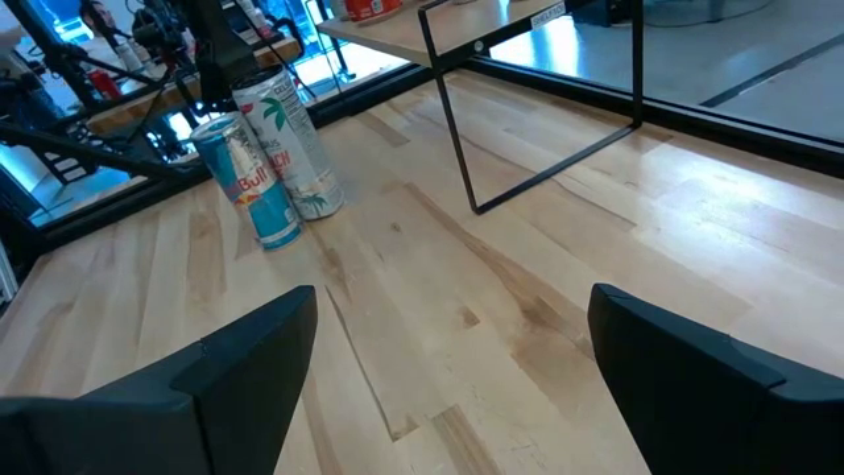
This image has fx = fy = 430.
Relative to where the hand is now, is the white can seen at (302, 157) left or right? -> Left
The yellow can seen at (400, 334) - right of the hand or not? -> No yellow can in view, so I can't say.
